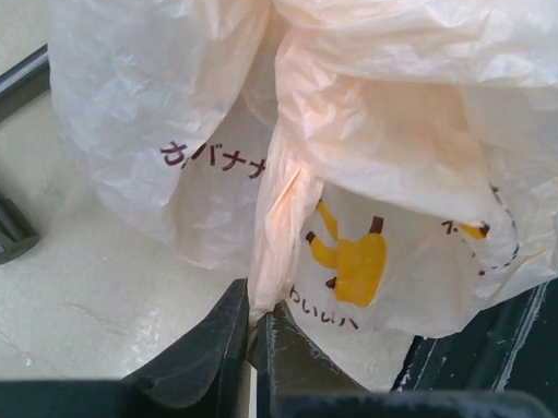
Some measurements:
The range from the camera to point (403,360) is 31.5 cm.
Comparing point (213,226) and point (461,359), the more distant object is point (461,359).
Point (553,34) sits 10.4 cm from the camera.
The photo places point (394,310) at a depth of 20.1 cm.
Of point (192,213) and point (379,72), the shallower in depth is point (379,72).
